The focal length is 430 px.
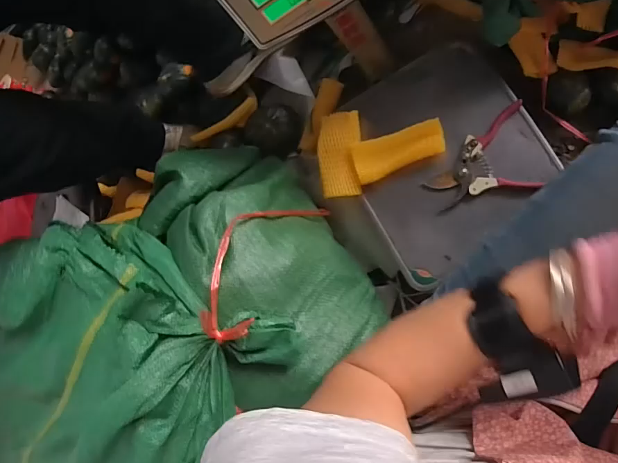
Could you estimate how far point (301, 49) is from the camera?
2.646ft

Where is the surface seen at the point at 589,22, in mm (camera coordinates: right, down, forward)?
(387, -332, 475)

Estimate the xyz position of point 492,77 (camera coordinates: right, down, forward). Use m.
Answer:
(0.278, -0.256, 0.605)

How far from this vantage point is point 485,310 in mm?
249

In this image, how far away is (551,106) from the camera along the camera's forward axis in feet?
1.99

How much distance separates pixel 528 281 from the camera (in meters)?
0.23

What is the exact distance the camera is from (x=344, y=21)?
598mm

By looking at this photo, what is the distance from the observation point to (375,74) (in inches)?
28.15

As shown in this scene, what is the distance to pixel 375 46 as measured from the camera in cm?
66.6

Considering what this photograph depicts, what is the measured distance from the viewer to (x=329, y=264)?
615 millimetres

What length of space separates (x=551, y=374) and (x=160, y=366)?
396 mm

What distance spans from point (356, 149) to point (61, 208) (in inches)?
24.09

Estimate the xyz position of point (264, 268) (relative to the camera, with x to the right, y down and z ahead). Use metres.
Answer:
(-0.059, 0.048, 0.562)

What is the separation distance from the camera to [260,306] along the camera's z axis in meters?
0.54
